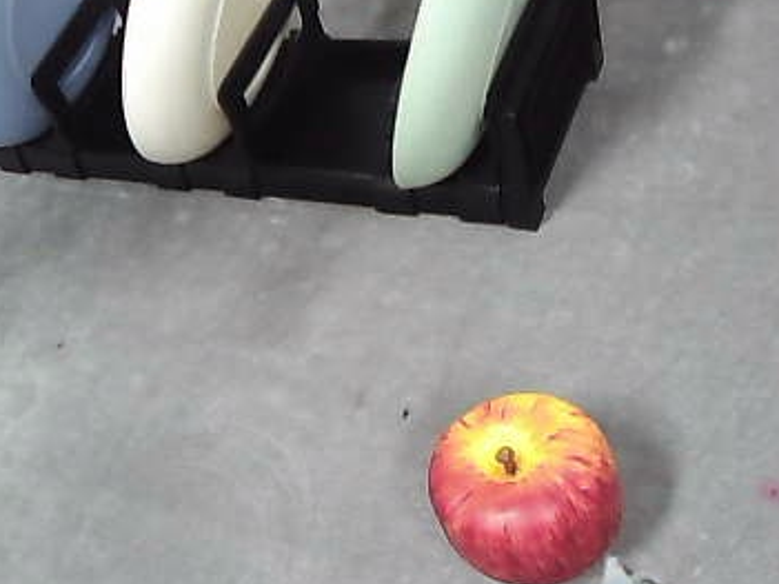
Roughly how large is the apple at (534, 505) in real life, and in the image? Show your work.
True size ≈ 7.4 cm
Endpoints: (484, 403), (571, 578)
Apparent size = √((571 - 484)² + (578 - 403)²) = 195 px
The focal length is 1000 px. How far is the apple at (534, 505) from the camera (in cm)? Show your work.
Depth = focal length × true size / apparent size = 1000 × 7.4 / 195 = 37.9 cm
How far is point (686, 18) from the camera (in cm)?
54.6
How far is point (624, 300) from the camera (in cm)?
46.8
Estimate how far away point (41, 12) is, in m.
0.58
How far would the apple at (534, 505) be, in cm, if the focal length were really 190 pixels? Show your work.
Depth = focal length × true size / apparent size = 190 × 7.4 / 195 = 7.2 cm
